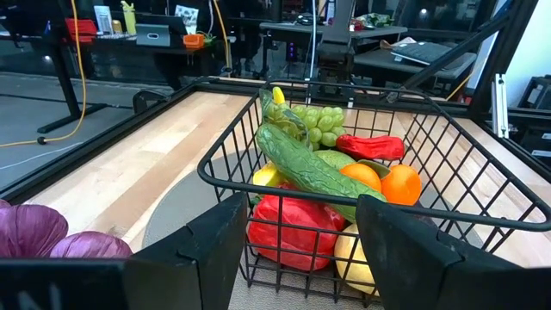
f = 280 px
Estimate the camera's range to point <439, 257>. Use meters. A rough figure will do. I'd estimate 0.06 m.
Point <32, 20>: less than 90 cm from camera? no
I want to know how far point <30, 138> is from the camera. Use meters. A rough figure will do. Roughly 2.47 m.
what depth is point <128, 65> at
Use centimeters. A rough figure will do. Close to 341 cm.
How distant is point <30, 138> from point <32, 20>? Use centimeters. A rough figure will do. ~101 cm
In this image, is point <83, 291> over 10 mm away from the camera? yes
